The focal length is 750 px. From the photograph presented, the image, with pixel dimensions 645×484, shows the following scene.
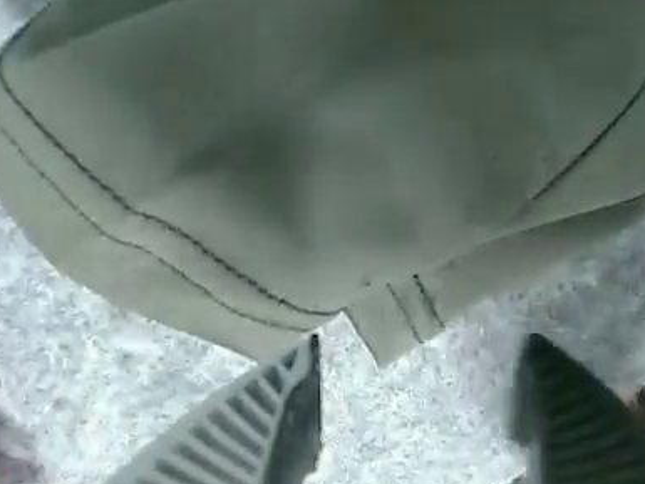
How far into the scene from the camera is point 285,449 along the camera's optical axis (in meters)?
0.105

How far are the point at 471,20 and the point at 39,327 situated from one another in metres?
0.128

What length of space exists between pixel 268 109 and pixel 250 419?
2.55 inches

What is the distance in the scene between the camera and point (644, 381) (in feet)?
0.680

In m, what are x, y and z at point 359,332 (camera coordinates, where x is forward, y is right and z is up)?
(0.192, 0.009, -0.023)

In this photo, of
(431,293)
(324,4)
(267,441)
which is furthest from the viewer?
(431,293)

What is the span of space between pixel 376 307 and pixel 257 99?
6.4 centimetres

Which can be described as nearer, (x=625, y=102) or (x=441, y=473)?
(x=625, y=102)

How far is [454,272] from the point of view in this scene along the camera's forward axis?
0.178 metres

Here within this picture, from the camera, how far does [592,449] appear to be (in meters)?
0.097

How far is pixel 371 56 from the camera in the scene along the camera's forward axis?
14.5cm

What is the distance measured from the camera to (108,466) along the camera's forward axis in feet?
0.707

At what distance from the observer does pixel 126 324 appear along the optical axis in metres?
0.194

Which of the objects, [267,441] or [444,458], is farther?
[444,458]

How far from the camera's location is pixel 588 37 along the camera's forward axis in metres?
0.142

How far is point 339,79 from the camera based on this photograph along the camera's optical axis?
0.146 meters

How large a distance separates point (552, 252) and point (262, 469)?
0.104 meters

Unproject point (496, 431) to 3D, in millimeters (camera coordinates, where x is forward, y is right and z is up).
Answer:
(211, 49, -53)

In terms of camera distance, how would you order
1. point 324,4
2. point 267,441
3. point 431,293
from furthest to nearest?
point 431,293 → point 324,4 → point 267,441

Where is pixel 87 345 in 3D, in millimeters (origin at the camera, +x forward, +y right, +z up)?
(197, -59, -26)

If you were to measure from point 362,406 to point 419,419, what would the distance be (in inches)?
0.65

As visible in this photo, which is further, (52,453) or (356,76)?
(52,453)

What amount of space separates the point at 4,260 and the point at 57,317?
1.9 cm
